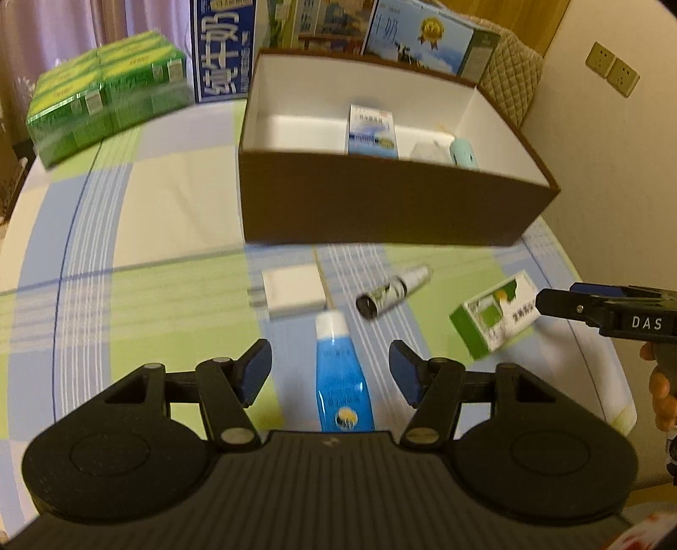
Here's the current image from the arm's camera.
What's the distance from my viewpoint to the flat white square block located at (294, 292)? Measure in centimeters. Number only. 26.9
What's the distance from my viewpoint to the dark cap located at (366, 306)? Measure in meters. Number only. 0.285
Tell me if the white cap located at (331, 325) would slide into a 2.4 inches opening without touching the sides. Yes.
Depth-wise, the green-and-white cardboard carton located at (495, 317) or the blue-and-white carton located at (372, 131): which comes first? green-and-white cardboard carton
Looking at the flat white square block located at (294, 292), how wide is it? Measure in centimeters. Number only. 5.0
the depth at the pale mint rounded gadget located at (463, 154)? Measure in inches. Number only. 14.3
